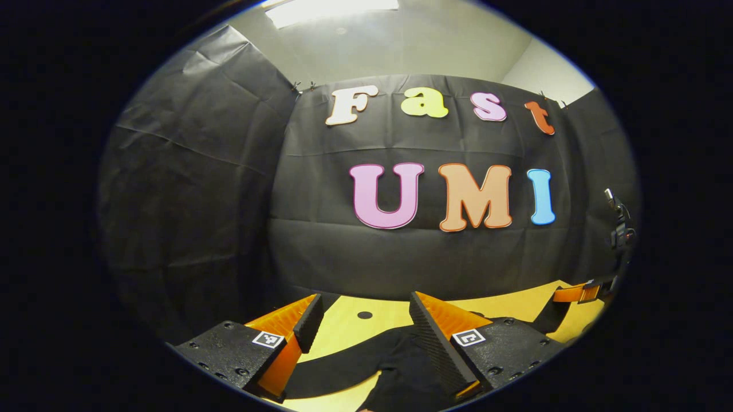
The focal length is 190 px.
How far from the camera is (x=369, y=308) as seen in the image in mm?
551

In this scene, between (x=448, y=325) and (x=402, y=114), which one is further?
(x=402, y=114)

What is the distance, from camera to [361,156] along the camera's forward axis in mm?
771

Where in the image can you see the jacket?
(401, 355)

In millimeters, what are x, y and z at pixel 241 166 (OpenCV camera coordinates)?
(-494, -186, 579)

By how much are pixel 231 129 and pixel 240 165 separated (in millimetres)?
174

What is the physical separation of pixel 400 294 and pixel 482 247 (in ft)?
1.322

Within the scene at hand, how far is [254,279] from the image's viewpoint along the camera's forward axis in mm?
642

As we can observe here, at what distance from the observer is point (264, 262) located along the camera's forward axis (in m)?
0.743

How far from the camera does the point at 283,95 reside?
2.478ft

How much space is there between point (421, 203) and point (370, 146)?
14.18 inches

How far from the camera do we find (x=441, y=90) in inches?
27.71

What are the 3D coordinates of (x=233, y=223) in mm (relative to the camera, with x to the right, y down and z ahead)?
(-492, 64, 537)

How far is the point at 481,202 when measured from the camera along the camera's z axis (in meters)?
0.618

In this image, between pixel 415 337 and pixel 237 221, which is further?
pixel 237 221

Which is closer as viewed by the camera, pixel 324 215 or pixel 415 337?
pixel 415 337

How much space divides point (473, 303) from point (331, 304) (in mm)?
608

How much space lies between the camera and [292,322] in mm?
90
